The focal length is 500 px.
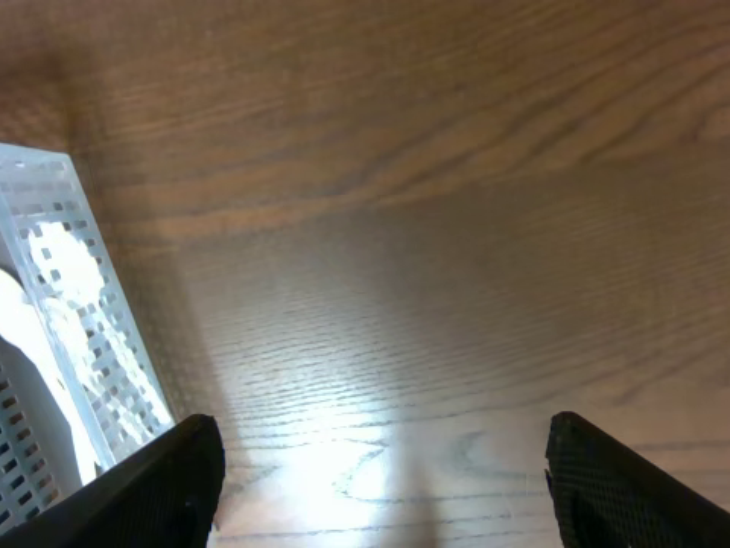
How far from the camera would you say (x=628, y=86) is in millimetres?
315

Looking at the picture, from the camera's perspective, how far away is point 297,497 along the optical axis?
1.285 ft

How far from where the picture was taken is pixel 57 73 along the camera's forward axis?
335mm

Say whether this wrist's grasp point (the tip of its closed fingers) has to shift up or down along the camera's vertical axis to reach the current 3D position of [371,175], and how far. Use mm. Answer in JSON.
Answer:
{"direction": "up", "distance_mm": 101}

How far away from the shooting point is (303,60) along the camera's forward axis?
32.4 centimetres

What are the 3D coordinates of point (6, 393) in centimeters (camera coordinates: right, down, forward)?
(-26.5, 8.9, 36.9)

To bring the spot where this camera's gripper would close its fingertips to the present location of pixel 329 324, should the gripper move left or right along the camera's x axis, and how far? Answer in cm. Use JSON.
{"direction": "left", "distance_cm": 2.8}

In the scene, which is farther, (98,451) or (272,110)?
(272,110)

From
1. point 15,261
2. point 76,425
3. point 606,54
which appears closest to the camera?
point 15,261

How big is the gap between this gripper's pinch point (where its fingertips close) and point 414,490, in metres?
0.322

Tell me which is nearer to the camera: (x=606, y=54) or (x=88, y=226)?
(x=606, y=54)

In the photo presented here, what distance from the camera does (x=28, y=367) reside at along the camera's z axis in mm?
374

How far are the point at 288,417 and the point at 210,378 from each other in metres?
0.066

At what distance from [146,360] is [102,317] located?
0.172ft

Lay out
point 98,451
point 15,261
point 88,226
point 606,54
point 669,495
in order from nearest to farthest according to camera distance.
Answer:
point 669,495
point 15,261
point 98,451
point 606,54
point 88,226

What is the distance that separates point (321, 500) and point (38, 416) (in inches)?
8.91

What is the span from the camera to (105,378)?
318mm

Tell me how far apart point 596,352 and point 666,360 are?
0.051 metres

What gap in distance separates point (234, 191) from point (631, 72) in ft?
0.902

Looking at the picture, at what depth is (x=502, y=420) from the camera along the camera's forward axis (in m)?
0.368

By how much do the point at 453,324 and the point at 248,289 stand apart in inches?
5.91

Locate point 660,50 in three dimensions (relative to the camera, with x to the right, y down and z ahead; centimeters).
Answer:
(19.0, -14.3, 31.0)

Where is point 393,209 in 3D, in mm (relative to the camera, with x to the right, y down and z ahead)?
(20, -45, 341)

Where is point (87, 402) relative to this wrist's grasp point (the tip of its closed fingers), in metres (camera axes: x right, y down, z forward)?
(-0.161, 0.040, 0.191)

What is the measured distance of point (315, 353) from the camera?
366 mm

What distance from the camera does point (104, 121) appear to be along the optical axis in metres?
0.340

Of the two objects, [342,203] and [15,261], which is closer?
[15,261]
